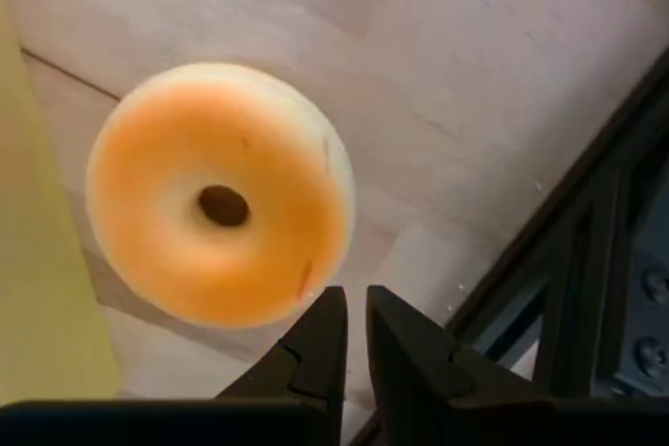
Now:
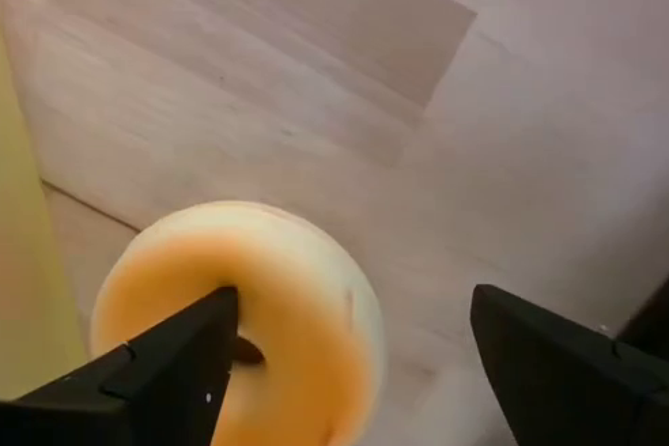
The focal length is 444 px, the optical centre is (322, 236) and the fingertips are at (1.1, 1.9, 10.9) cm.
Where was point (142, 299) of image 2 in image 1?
[132, 152]
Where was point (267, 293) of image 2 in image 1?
[250, 142]
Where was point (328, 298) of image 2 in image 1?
[306, 143]
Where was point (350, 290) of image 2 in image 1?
[325, 138]
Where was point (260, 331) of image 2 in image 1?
[243, 179]
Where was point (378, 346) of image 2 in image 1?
[350, 193]
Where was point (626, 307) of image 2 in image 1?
[556, 170]
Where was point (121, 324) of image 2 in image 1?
[117, 178]
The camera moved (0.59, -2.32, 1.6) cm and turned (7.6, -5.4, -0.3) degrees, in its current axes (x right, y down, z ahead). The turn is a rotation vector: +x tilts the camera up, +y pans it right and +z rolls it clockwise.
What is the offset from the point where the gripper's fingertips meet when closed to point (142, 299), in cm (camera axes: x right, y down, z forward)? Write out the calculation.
Same point in image 1: (132, 152)
Lens distortion: small
With the camera's turn undone = (132, 152) rotated by (-7.6, 5.4, 0.3) degrees = (183, 213)
Disparity in y = 213 - 299 = -86 px
Pixels from centre = 213 - 236 = -23 px
Depth = (focal length * move down - pixels from centre * move ahead) / disparity = (444 * (-2.32) - (-23) * 1.6) / (-86) = (-1030.08 - (-36.8)) / (-86) = -993.28 / (-86) = 11.5 cm
Right of the camera = (x - centre x) * depth / focal length = (142 - 322) * 11.5 / 444 = -4.7 cm
Down from the camera = (y - centre y) * depth / focal length = (299 - 236) * 11.5 / 444 = 1.6 cm
From the fingertips = (right, down, depth) - fingertips = (-4.7, 1.6, 11.5) - (1.1, 1.9, 10.9) = (-5.8, -0.3, 0.6) cm
If I closed now, would that point be between the fingertips? no
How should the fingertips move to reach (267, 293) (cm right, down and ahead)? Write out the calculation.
Same point in image 1: (250, 142)
Lens distortion: small
With the camera's turn undone = (250, 142) rotated by (-7.6, 5.4, 0.3) degrees = (294, 203)
Disparity in y = 203 - 293 = -90 px
Pixels from centre = 203 - 236 = -33 px
Depth = (focal length * move down - pixels from centre * move ahead) / disparity = (444 * (-2.32) - (-33) * 1.6) / (-90) = (-1030.08 - (-52.8)) / (-90) = -977.28 / (-90) = 10.9 cm
Right of the camera = (x - centre x) * depth / focal length = (267 - 322) * 10.9 / 444 = -1.4 cm
Down from the camera = (y - centre y) * depth / focal length = (293 - 236) * 10.9 / 444 = 1.4 cm
From the fingertips = (right, down, depth) - fingertips = (-1.4, 1.4, 10.9) - (1.1, 1.9, 10.9) = (-2.5, -0.5, 0.0) cm
If I closed now, would that point be between the fingertips? maybe
